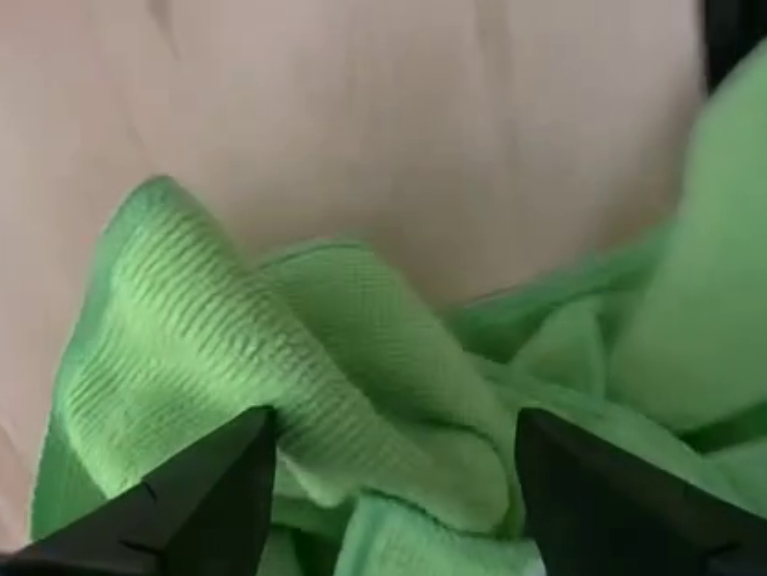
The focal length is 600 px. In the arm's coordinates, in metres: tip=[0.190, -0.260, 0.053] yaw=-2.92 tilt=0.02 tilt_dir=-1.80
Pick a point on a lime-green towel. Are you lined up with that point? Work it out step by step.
Lime-green towel: at (311, 422)
Spot straight below the gripper: (402, 430)
Offset right in the picture ≈ -0.018 m
Offset up in the picture ≈ 0.004 m
Picture right, in the arm's axes = (cos(yaw), sin(yaw)) = (cos(-2.92), sin(-2.92)) = (-0.976, -0.220)
Picture up, in the arm's axes = (-sin(yaw), cos(yaw)) = (0.220, -0.976)
Move = offset right × picture right + offset up × picture up = -0.018 × (-0.976, -0.220) + 0.004 × (0.220, -0.976) = (0.018, 0.000) m
Target = tip + move = (0.190, -0.260) + (0.018, 0.000) = (0.208, -0.260) m
Length of the move = √(0.018² + 0.000²) = 0.018 m
Lined up (within 0.02 m)? 0.018 < 0.02, so yes
